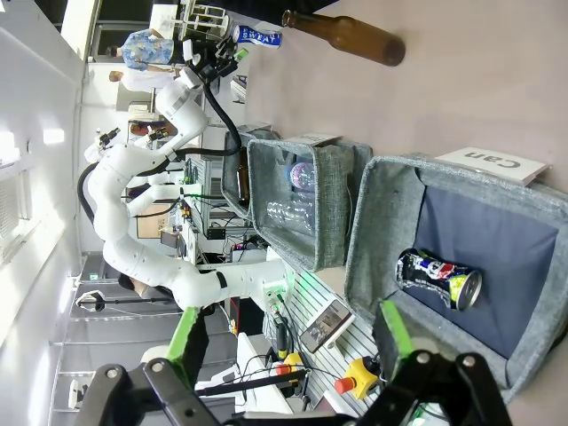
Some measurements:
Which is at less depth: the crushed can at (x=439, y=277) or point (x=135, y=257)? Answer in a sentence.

The crushed can at (x=439, y=277) is closer.

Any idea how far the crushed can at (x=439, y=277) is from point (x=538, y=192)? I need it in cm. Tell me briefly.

approx 16.6 cm

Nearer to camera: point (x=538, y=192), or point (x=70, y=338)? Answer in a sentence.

Pretty sure it's point (x=538, y=192).

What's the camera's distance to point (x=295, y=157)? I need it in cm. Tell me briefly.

71.6 cm from the camera.

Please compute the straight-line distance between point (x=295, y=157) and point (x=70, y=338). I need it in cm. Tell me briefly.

436.2 cm

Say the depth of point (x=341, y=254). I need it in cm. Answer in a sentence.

I'd estimate 54.0 cm.

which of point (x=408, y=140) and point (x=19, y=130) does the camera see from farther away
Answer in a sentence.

Point (x=19, y=130) is more distant.

